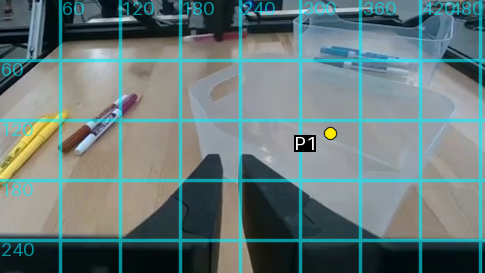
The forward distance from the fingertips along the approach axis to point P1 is 9.6 in.
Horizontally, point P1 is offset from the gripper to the right.
